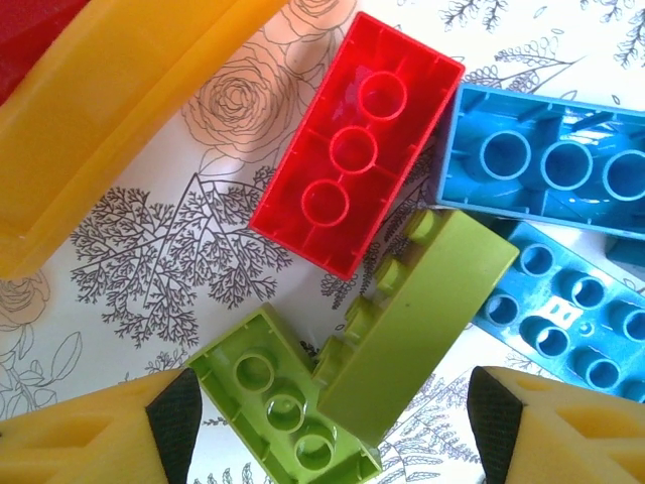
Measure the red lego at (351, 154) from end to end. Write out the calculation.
True size ≈ 6.3 cm
Edge pixels: (299, 254), (412, 39)
Size in the image = √((412 - 299)² + (254 - 39)²) = 243 px
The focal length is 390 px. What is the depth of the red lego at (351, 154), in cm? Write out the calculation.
Distance = focal length × true size / size in the image = 390 × 6.3 / 243 = 10.1 cm
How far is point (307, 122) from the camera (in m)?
0.10
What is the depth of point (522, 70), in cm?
12.0
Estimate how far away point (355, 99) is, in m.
0.11
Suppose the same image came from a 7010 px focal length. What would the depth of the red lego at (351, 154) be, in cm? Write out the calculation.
Distance = focal length × true size / size in the image = 7010 × 6.3 / 243 = 181.7 cm
